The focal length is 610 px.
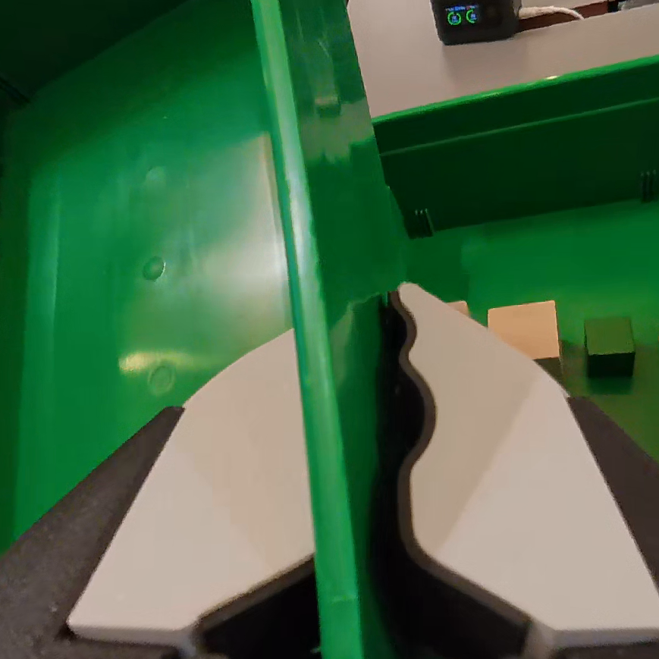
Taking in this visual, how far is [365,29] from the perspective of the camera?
2.205 ft

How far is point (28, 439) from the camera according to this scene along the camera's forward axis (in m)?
0.24

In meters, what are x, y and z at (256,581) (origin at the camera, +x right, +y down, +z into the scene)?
(-0.008, 0.029, 0.068)

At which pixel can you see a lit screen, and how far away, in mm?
(464,17), 569 mm

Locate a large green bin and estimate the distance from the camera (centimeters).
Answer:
(134, 211), 25.2 centimeters

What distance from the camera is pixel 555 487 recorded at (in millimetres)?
77

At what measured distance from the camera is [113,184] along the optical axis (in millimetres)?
263

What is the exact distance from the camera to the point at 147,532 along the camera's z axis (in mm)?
75

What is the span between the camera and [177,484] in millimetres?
82

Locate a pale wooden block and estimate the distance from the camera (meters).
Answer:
[524,325], 0.344 meters

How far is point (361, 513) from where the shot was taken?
0.08 m

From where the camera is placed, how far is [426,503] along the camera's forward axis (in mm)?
76

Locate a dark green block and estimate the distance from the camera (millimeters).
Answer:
(609,345), 334 millimeters
